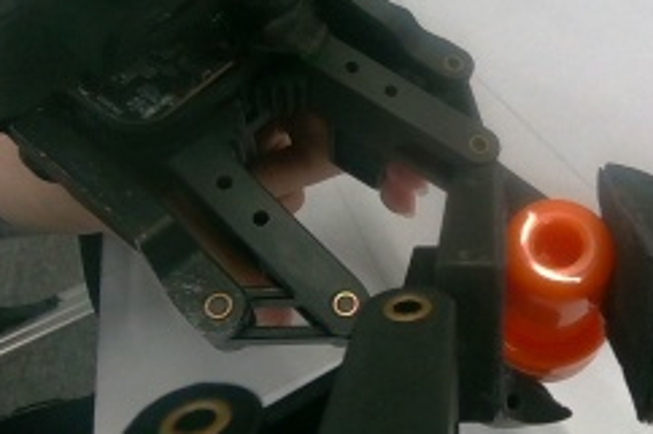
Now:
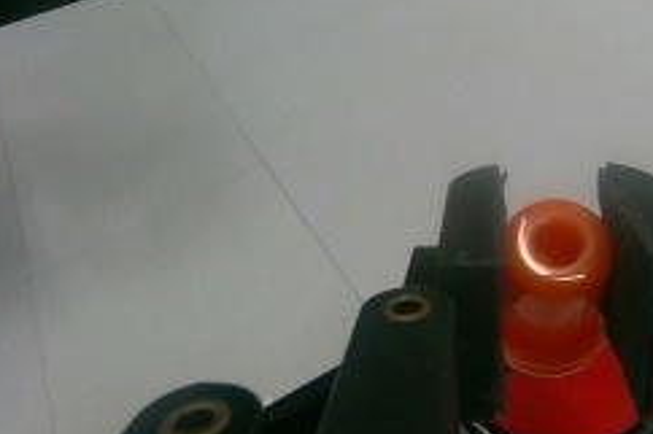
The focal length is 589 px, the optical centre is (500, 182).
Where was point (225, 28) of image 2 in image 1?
[443, 0]
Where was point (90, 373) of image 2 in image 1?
[394, 238]
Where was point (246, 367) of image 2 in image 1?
hidden
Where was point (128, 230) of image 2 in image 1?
hidden
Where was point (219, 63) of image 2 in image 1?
[444, 26]
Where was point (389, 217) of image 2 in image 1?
[616, 143]
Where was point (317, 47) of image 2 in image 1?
[526, 15]
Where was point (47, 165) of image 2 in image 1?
hidden
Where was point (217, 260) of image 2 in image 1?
hidden
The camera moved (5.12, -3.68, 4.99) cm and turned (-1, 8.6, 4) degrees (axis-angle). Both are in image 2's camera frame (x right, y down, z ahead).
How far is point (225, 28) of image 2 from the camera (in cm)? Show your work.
Same point in image 1: (443, 0)
Lens distortion: small
Without the rotation = (443, 0) rotated by (1, -8.6, -4) degrees = (338, -9)
Disparity in x = 338 - 225 = 113 px
Pixels from centre = 338 - 500 = -162 px
Depth = (focal length * move right - pixels from centre * move ahead) / disparity = (589 * 5.12 - (-162) * 4.99) / 113 = (3015.68 - (-808.38)) / 113 = 3824.06 / 113 = 33.8 cm
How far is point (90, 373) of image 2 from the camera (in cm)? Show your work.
Same point in image 1: (394, 238)
Lens distortion: small
Without the rotation = (394, 238) rotated by (1, -8.6, -4) degrees = (304, 240)
Disparity in x = 304 - 90 = 214 px
Pixels from centre = 304 - 500 = -196 px
Depth = (focal length * move right - pixels from centre * move ahead) / disparity = (589 * 5.12 - (-196) * 4.99) / 214 = (3015.68 - (-978.04)) / 214 = 3993.72 / 214 = 18.7 cm
